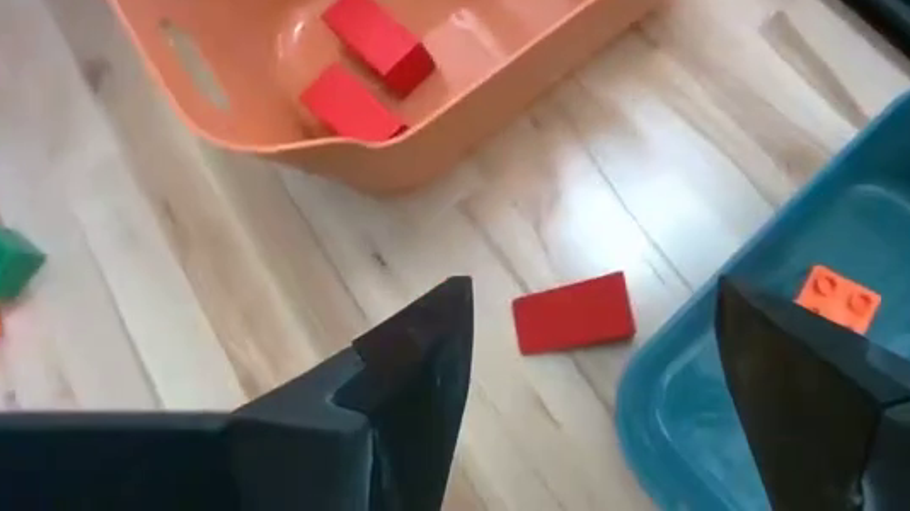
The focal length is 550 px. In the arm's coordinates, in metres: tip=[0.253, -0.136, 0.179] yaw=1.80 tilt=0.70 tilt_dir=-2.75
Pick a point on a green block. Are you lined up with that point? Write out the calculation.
Green block: at (12, 256)
Where the gripper would land if lowered straight down: (603, 360)
Offset right in the picture ≈ -0.346 m
Offset up in the picture ≈ 0.059 m
Picture right, in the arm's axes = (cos(yaw), sin(yaw)) = (cos(1.80), sin(1.80)) = (-0.227, 0.974)
Picture up, in the arm's axes = (-sin(yaw), cos(yaw)) = (-0.974, -0.227)
Move = offset right · picture right + offset up · picture up = -0.346 · (-0.227, 0.974) + 0.059 · (-0.974, -0.227) = (0.021, -0.350) m
Target = tip + move = (0.253, -0.136) + (0.021, -0.350) = (0.274, -0.486) m
Length of the move = √(0.021² + (-0.350)²) = 0.351 m
Lined up (within 0.02 m)? 0.351 ≥ 0.02, so no
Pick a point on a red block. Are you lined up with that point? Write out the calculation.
Red block: at (576, 315)
Where the gripper would land if lowered straight down: (603, 360)
Offset right in the picture ≈ -0.013 m
Offset up in the picture ≈ 0.020 m
Picture right, in the arm's axes = (cos(yaw), sin(yaw)) = (cos(1.80), sin(1.80)) = (-0.227, 0.974)
Picture up, in the arm's axes = (-sin(yaw), cos(yaw)) = (-0.974, -0.227)
Move = offset right · picture right + offset up · picture up = -0.013 · (-0.227, 0.974) + 0.020 · (-0.974, -0.227) = (-0.017, -0.017) m
Target = tip + move = (0.253, -0.136) + (-0.017, -0.017) = (0.236, -0.153) m
Length of the move = √((-0.017)² + (-0.017)²) = 0.024 m
Lined up (within 0.02 m)? 0.024 ≥ 0.02, so no
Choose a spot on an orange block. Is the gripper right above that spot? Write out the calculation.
Orange block: at (834, 297)
Where the gripper would land if lowered straight down: (603, 360)
Offset right in the picture ≈ 0.103 m
Offset up in the picture ≈ 0.024 m
Picture right, in the arm's axes = (cos(yaw), sin(yaw)) = (cos(1.80), sin(1.80)) = (-0.227, 0.974)
Picture up, in the arm's axes = (-sin(yaw), cos(yaw)) = (-0.974, -0.227)
Move = offset right · picture right + offset up · picture up = 0.103 · (-0.227, 0.974) + 0.024 · (-0.974, -0.227) = (-0.047, 0.095) m
Target = tip + move = (0.253, -0.136) + (-0.047, 0.095) = (0.206, -0.041) m
Length of the move = √((-0.047)² + 0.095²) = 0.106 m
Lined up (within 0.02 m)? 0.106 ≥ 0.02, so no
